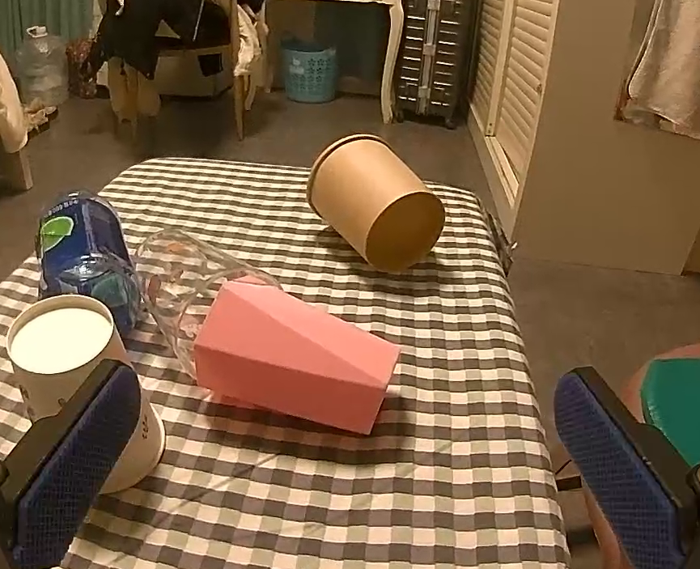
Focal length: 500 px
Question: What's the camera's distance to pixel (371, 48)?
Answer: Maybe 2.42 meters.

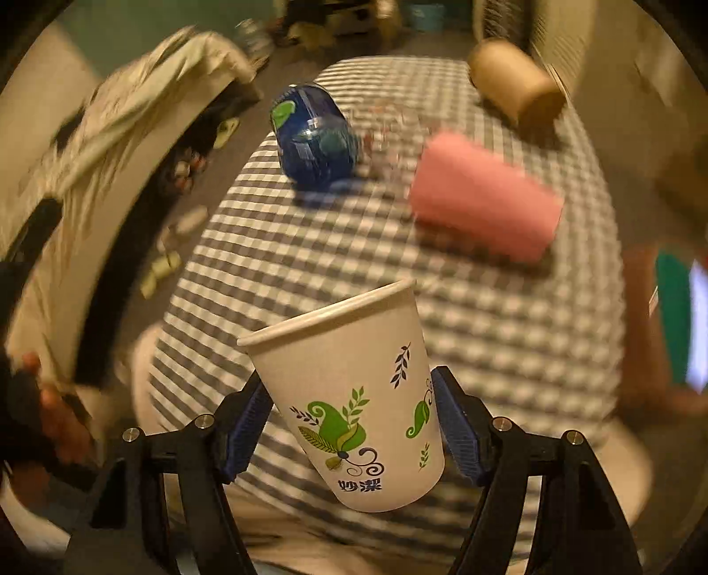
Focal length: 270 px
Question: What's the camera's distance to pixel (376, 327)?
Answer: Maybe 0.08 meters.

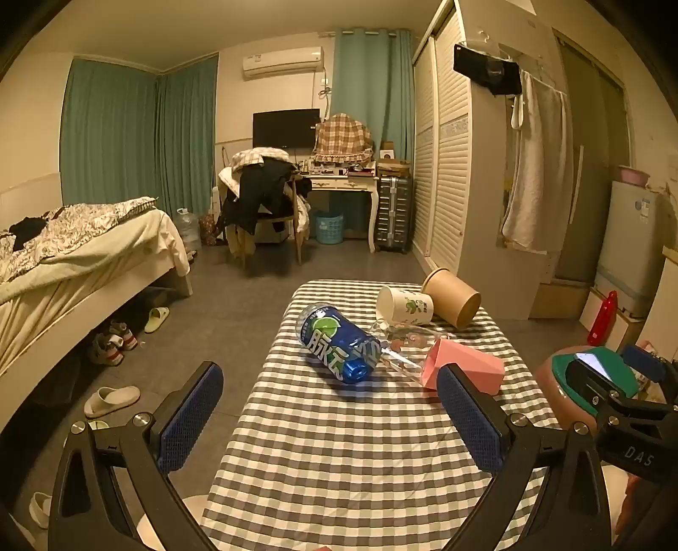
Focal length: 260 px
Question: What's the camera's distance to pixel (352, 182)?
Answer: Maybe 2.21 meters.

